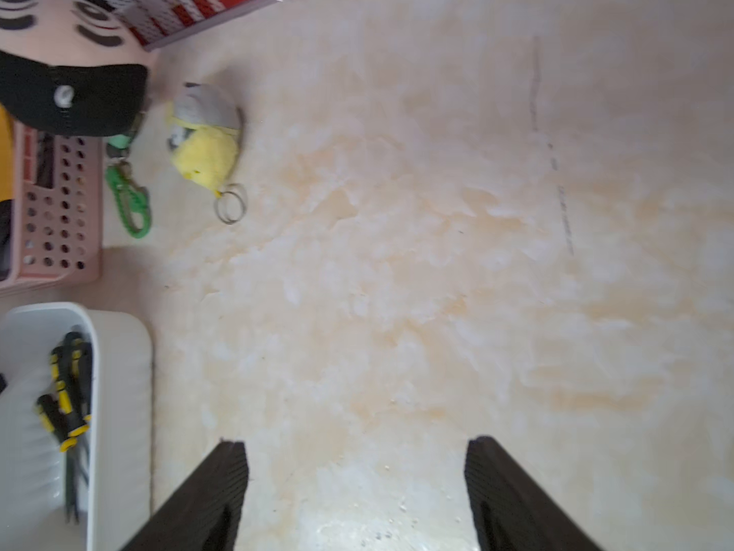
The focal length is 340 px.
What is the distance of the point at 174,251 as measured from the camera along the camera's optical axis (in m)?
0.34

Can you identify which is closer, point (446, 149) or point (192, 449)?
point (446, 149)

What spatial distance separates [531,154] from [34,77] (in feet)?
1.21

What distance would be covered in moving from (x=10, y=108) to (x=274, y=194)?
21.1 cm

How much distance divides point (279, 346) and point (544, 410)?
20.3 centimetres

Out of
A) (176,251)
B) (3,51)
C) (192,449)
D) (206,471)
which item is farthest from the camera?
(176,251)

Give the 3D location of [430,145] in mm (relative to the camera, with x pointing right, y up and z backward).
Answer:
(48, 94, -267)

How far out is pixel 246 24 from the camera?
0.34m

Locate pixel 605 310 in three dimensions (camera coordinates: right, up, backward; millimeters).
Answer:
(148, -20, -222)

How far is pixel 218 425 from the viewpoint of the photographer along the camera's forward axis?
1.010 feet

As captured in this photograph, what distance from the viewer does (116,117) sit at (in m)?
0.28

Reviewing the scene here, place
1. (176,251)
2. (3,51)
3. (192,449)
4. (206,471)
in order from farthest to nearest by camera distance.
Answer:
(176,251) > (192,449) > (3,51) > (206,471)

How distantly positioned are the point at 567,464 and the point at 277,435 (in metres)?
0.21

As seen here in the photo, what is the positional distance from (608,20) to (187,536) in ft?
1.08

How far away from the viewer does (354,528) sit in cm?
26.0

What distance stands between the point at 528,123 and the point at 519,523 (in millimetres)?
242

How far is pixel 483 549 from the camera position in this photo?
8.8cm

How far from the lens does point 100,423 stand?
0.27 m

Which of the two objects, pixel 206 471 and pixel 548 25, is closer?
pixel 206 471

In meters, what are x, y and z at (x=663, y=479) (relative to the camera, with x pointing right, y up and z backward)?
(0.170, -0.109, -0.206)

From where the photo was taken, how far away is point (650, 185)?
220 mm

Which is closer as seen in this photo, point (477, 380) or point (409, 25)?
point (477, 380)

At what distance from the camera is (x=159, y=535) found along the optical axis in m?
0.06
